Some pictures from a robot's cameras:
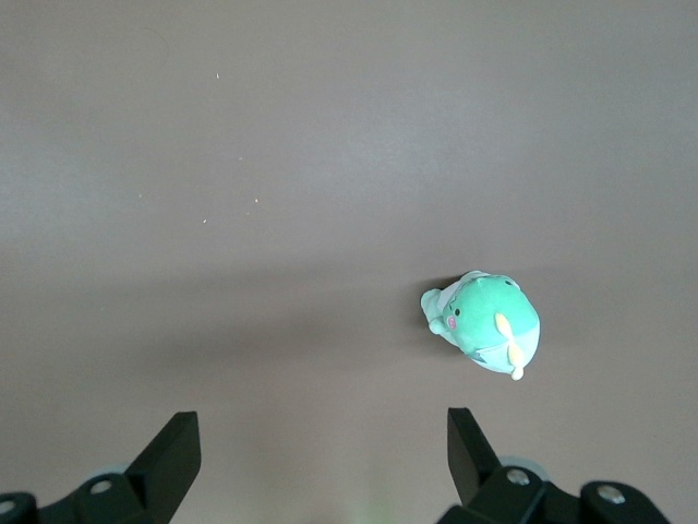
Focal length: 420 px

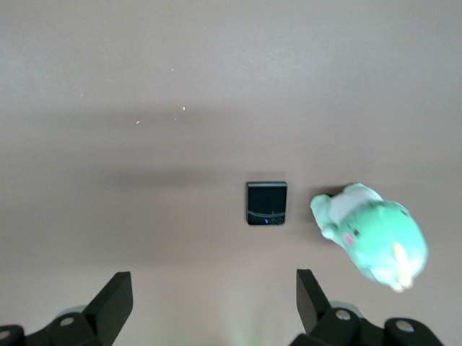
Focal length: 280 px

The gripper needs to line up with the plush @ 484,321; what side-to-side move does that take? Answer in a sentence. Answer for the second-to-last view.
The lateral move that lines the hand up with the plush @ 484,321 is 157 millimeters right.

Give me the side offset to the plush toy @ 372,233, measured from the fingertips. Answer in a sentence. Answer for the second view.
To be in line with the plush toy @ 372,233, the fingertips should slide 189 millimeters right.

